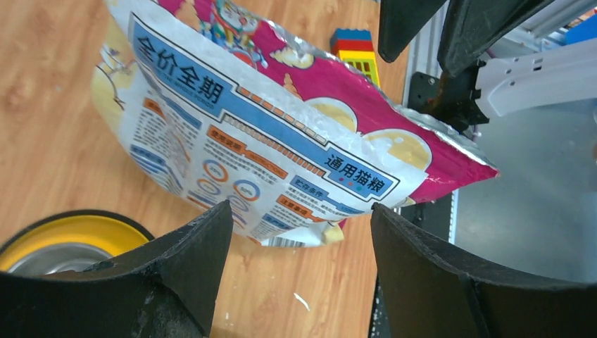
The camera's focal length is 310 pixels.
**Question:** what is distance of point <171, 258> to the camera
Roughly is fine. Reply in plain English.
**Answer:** About 8 centimetres.

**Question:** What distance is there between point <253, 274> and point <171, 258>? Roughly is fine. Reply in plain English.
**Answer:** It comes to 38 centimetres.

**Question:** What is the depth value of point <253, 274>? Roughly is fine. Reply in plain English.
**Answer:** I'd estimate 43 centimetres.

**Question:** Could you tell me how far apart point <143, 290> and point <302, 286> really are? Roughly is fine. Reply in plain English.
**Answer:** 41 centimetres

